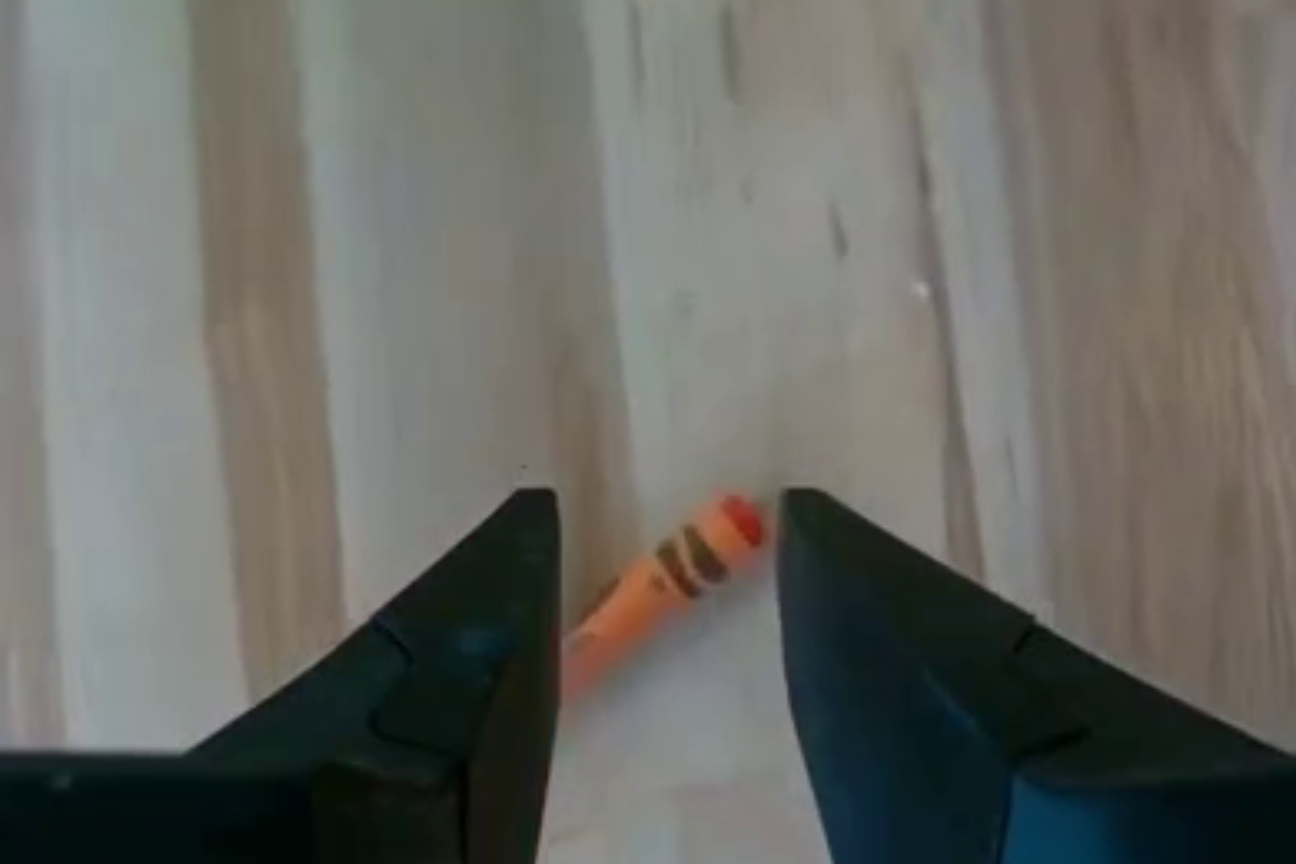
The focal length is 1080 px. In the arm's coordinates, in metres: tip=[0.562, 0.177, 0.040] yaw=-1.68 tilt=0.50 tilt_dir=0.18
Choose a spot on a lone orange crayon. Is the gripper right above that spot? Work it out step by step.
Lone orange crayon: at (669, 576)
Spot straight below the gripper: (700, 533)
Offset right in the picture: about -0.004 m
Offset up in the picture: about -0.006 m
Picture right, in the arm's axes = (cos(yaw), sin(yaw)) = (cos(-1.68), sin(-1.68)) = (-0.109, -0.994)
Picture up, in the arm's axes = (-sin(yaw), cos(yaw)) = (0.994, -0.109)
Move = offset right * picture right + offset up * picture up = -0.004 * (-0.109, -0.994) + (-0.006) * (0.994, -0.109) = (-0.006, 0.005) m
Goal = tip + move = (0.562, 0.177) + (-0.006, 0.005) = (0.556, 0.182) m
Distance to move = sqrt((-0.006)^2 + 0.005^2) = 0.008 m
Lined up (within 0.02 m)? 0.008 < 0.02, so yes
